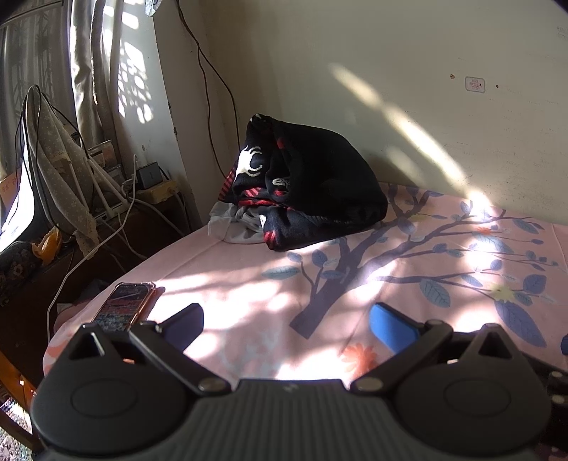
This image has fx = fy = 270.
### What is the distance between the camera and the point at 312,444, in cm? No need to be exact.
4cm

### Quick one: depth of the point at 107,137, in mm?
723mm

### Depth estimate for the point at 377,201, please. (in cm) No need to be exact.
35cm

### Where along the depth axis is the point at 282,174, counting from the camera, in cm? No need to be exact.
39cm

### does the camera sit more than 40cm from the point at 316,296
no

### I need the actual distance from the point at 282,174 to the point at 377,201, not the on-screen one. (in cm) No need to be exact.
15cm

